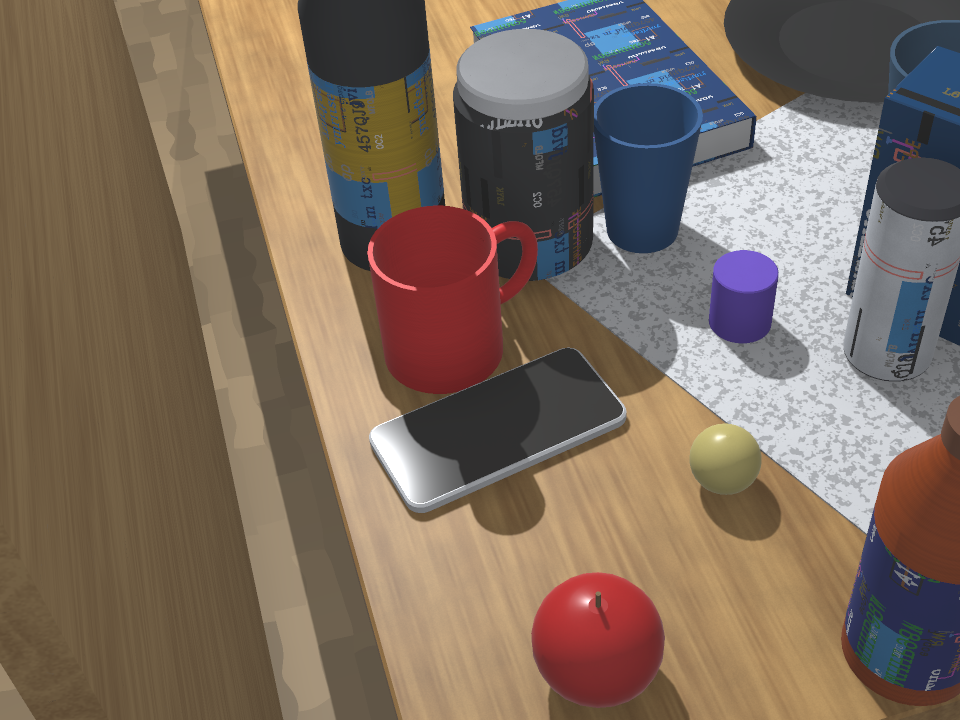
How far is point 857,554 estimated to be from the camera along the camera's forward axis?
0.698 m

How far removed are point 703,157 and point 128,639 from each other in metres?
0.586

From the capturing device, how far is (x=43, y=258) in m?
0.533

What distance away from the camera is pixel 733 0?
1.053m

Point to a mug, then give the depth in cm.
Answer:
(451, 317), 75.2 cm

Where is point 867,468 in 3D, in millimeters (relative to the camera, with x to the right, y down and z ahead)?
(221, 62, 737)

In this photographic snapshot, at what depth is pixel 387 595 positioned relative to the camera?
2.290 feet

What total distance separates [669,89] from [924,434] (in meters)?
0.273

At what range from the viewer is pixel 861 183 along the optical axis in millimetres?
912

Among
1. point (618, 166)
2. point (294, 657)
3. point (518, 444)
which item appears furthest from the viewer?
point (294, 657)

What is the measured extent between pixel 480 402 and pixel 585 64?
0.214 m

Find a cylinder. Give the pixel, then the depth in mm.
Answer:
(743,296), 781 mm

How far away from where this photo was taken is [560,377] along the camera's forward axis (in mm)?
790

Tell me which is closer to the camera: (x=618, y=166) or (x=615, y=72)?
(x=618, y=166)

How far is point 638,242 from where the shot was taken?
0.866m

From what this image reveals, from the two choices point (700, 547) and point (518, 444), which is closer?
point (700, 547)

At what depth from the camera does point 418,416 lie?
0.775 meters

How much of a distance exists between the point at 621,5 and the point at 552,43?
267 millimetres

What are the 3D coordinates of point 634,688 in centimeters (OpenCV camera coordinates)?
(7.4, 15.7, 61.5)
